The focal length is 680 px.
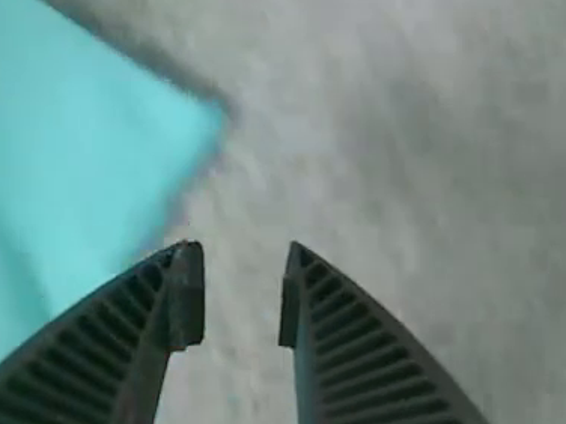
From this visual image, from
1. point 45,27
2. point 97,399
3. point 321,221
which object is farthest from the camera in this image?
point 321,221

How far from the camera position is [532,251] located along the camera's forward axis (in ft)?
0.801

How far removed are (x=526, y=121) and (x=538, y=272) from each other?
0.176ft

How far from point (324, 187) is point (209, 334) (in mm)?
63

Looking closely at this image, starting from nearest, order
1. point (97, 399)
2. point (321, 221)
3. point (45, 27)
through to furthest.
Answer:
point (97, 399) → point (45, 27) → point (321, 221)

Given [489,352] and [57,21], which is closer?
[57,21]

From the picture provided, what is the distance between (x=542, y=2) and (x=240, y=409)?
17.3cm

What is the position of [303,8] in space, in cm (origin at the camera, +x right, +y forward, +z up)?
(0.7, 21.7, 6.6)

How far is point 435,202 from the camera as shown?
9.29 inches

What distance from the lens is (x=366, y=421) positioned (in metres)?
0.091

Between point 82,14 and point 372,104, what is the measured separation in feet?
0.324

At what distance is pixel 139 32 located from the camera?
0.689 feet

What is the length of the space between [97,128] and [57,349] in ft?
0.414

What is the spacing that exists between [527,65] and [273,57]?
0.087m

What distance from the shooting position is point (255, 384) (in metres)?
0.239

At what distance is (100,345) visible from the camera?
0.103m

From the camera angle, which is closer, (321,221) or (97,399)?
(97,399)

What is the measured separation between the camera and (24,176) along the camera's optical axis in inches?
8.37

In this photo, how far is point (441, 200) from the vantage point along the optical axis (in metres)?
0.236

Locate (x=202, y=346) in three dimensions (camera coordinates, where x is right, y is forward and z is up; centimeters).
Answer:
(-2.7, 23.3, -4.5)

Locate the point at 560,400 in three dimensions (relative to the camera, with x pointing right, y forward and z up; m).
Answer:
(0.099, 0.256, -0.067)

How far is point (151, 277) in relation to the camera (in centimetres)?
12.3

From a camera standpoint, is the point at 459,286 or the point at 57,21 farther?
the point at 459,286
